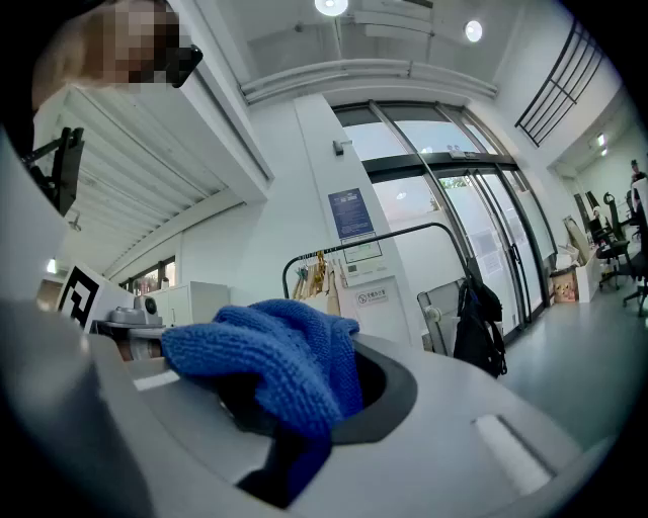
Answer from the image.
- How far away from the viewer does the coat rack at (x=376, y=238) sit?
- About 0.82 m
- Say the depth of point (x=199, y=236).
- About 1.51 m
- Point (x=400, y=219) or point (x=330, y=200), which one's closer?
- Point (x=330, y=200)
